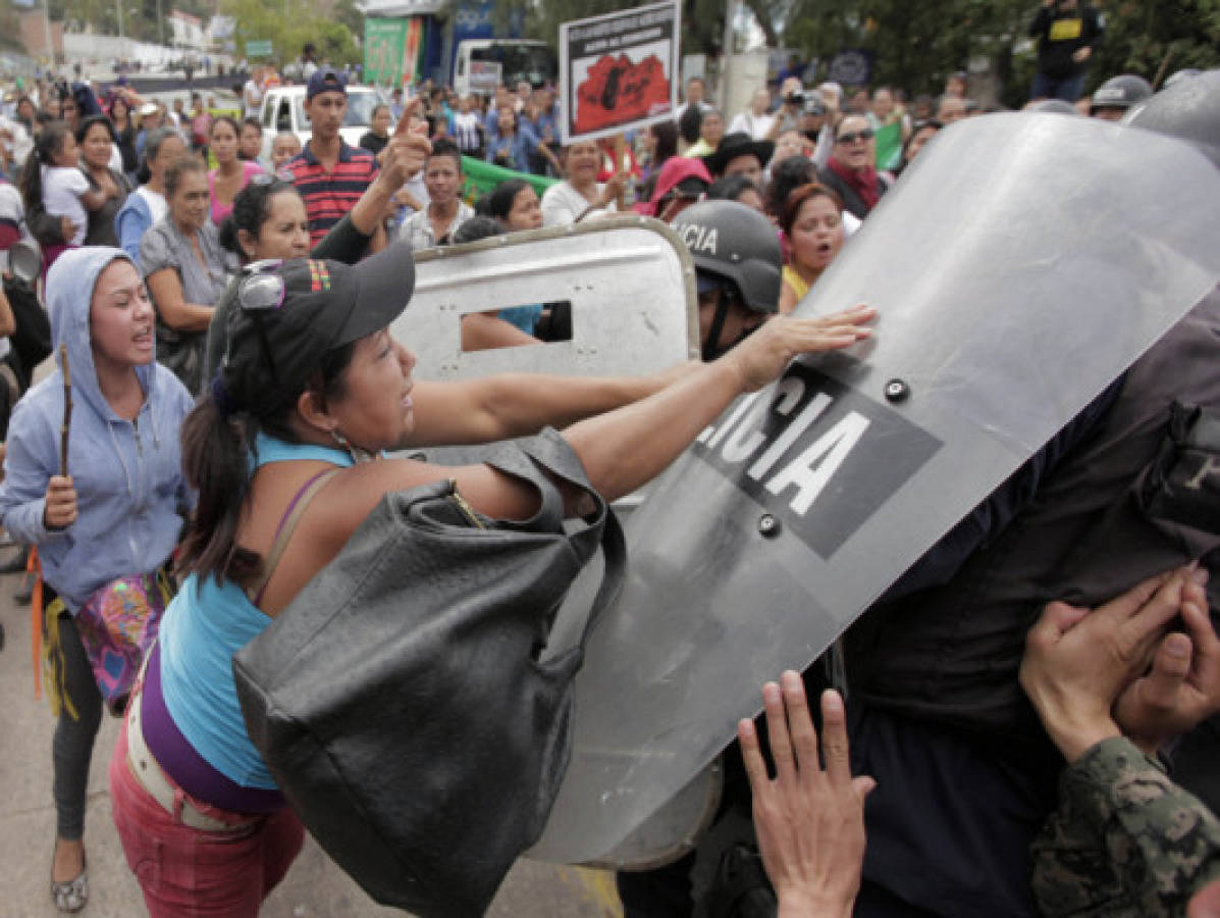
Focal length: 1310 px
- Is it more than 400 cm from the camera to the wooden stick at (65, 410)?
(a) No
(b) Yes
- (a)
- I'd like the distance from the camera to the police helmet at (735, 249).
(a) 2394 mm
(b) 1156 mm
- (a)
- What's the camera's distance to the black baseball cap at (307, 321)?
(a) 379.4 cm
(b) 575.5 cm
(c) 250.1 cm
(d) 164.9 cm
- (d)
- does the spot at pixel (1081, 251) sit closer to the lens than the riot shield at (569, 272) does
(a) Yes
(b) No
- (a)
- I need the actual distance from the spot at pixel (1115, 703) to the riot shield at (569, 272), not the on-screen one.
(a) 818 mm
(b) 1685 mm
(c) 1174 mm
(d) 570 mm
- (c)
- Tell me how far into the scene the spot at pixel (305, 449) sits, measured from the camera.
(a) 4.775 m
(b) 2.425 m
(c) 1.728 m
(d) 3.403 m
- (c)
